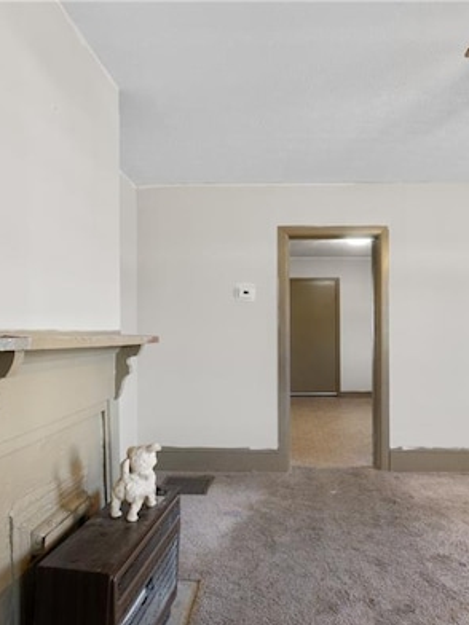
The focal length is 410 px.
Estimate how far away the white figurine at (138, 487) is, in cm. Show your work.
Edges: (138, 445), (132, 522)
Real span: about 26.8 cm
Span in pixels = sqrt((138 - 132)^2 + (522 - 445)^2) = 77 px
Distance from the camera = focal length * real span / span in pixels = 410 * 26.8 / 77 = 142.7 cm
